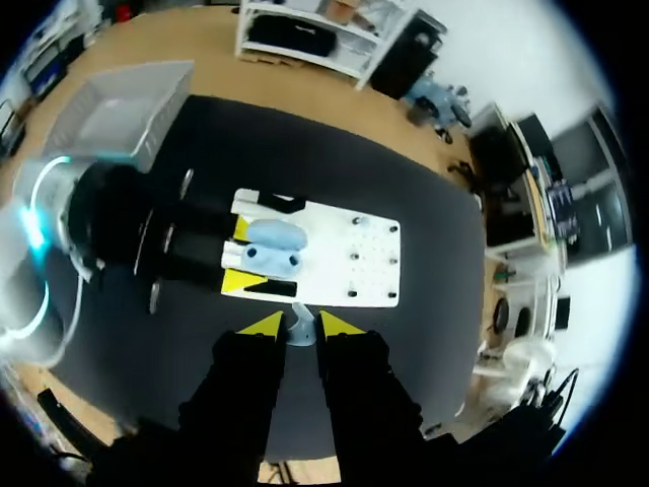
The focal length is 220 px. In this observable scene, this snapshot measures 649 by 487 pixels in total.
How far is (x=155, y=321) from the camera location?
0.236 meters

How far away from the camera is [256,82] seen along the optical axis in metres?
1.297

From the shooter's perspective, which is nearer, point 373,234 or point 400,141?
point 373,234

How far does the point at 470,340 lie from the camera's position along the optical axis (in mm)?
403

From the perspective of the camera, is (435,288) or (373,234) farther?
(435,288)

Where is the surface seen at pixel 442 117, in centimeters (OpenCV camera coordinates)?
(134.7, -122.3, 163.1)

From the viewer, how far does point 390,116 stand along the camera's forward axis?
5.257ft

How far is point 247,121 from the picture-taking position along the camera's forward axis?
35.3 cm

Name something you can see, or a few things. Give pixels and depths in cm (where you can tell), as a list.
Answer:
- white stand board (358, 266): 34.4 cm
- earbud (300, 336)

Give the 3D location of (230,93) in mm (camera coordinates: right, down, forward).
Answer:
(-570, -1026, 1212)

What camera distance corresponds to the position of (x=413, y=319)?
361 mm

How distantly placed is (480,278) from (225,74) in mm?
1979

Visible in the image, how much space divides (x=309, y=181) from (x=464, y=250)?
43.4cm

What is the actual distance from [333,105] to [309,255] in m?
1.538

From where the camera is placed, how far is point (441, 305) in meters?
0.390

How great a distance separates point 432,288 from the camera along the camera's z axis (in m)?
0.391

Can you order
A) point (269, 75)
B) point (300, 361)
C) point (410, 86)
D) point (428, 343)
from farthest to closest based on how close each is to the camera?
point (410, 86) → point (269, 75) → point (428, 343) → point (300, 361)

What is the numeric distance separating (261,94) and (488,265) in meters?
2.714
